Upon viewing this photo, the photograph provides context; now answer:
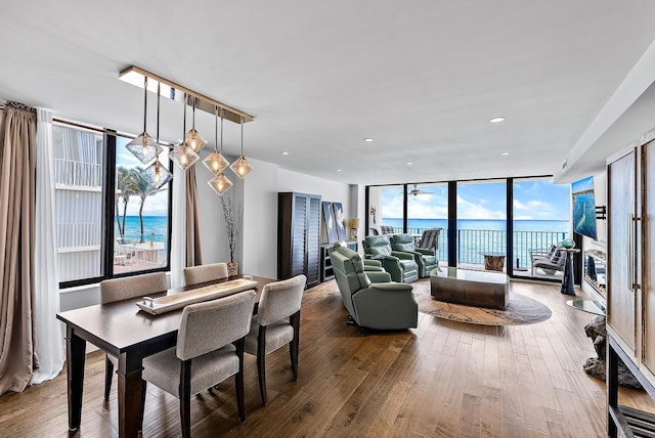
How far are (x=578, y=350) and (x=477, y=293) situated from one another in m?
1.59

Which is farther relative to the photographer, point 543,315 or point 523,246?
point 523,246

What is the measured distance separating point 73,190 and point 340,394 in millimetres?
3492

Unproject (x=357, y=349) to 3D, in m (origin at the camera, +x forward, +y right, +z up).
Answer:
(3.27, 0.34, -1.45)

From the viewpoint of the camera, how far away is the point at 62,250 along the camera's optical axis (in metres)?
3.17

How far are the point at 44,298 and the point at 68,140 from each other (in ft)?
5.49

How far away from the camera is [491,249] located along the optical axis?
822cm

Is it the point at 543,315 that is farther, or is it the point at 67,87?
the point at 543,315

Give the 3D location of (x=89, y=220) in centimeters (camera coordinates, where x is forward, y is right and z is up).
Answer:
(337, -273, -2)

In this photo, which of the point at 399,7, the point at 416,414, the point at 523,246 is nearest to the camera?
the point at 399,7

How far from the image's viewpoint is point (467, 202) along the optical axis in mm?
8383

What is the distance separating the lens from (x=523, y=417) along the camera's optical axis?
2.15m

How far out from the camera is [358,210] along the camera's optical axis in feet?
28.4

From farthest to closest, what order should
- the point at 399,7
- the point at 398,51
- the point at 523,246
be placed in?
the point at 523,246, the point at 398,51, the point at 399,7

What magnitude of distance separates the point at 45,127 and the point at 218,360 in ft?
9.18

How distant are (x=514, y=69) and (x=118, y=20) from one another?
2315 millimetres

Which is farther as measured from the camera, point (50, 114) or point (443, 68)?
point (50, 114)

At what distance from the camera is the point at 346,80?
2.12 metres

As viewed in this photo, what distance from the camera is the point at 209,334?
1.84 metres

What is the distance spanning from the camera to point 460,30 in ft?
5.03

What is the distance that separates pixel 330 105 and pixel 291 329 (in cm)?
202

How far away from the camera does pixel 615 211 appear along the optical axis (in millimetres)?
1869

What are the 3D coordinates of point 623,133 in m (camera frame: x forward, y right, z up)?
(2.49, 2.51, 0.72)
